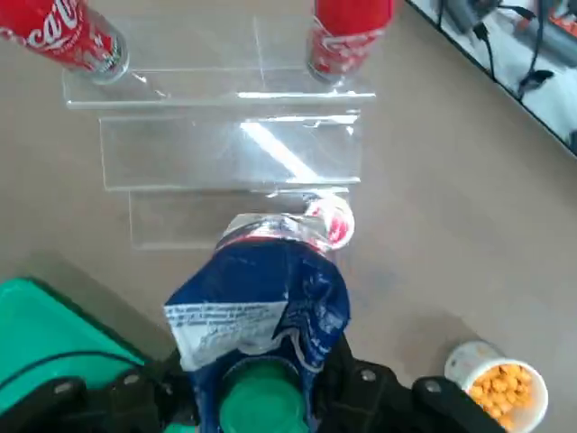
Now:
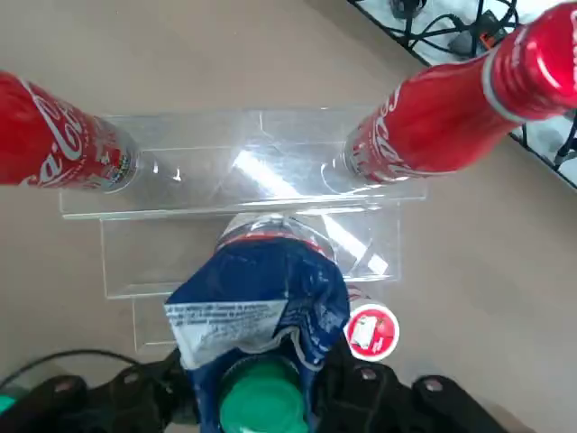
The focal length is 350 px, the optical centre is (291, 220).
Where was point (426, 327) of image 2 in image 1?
[390, 241]
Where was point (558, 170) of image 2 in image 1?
[521, 101]
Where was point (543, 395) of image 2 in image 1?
[492, 307]
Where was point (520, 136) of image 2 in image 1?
[488, 68]
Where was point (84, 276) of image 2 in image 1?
[87, 182]
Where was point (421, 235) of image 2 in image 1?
[389, 157]
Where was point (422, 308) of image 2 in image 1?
[387, 224]
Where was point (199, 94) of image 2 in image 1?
[190, 18]
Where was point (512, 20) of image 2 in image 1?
out of view
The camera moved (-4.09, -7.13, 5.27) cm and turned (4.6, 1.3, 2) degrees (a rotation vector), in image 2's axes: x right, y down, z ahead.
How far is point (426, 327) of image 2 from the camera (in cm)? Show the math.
In image 1: (390, 241)
Lens distortion: small
With the camera's turn undone = (390, 241) rotated by (-4.6, -1.3, -2) degrees = (383, 266)
Parallax in y = 266 - 327 = -61 px
Pixels from centre = 266 - 220 = 46 px
Depth = (focal length * move down - pixels from centre * move ahead) / parallax = (350 * (-7.13) - 46 * 5.27) / (-61) = (-2495.5 - 242.42) / (-61) = -2737.92 / (-61) = 44.9 cm
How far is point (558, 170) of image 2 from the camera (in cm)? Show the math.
In image 1: (521, 101)
Lens distortion: small
With the camera's turn undone = (521, 101) rotated by (-4.6, -1.3, -2) degrees = (501, 126)
Parallax in x = 501 - 558 = -57 px
Pixels from centre = 501 - 291 = 210 px
Depth = (focal length * move right - pixels from centre * move ahead) / parallax = (350 * (-4.09) - 210 * 5.27) / (-57) = (-1431.5 - 1106.7) / (-57) = -2538.2 / (-57) = 44.5 cm
